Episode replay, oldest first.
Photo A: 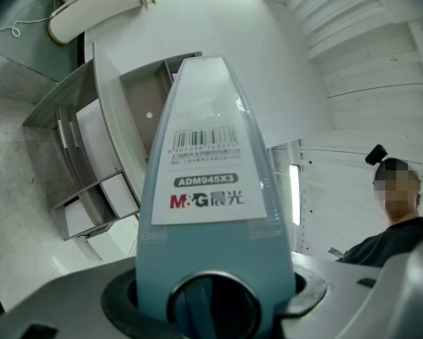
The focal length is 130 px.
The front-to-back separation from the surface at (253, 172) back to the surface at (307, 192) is 79.1 in.
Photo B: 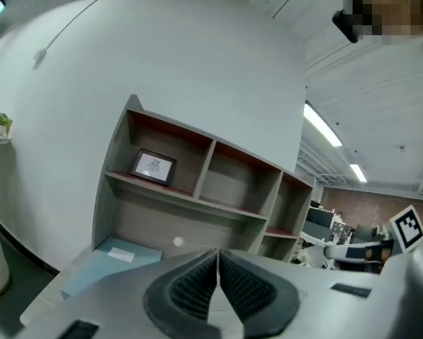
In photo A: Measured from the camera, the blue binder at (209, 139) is 3.7 in away.
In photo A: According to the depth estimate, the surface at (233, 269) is 2.0 in from the camera.
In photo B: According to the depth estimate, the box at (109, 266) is 10.4 in from the camera.
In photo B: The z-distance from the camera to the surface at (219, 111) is 23.1 in.
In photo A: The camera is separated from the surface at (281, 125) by 45.5 in.
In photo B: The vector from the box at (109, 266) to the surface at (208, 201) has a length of 15.7 in.
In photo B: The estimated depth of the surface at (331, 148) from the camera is 84.5 in.
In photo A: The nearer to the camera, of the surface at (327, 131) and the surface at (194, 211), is the surface at (194, 211).
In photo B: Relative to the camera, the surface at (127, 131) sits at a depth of 16.1 in.
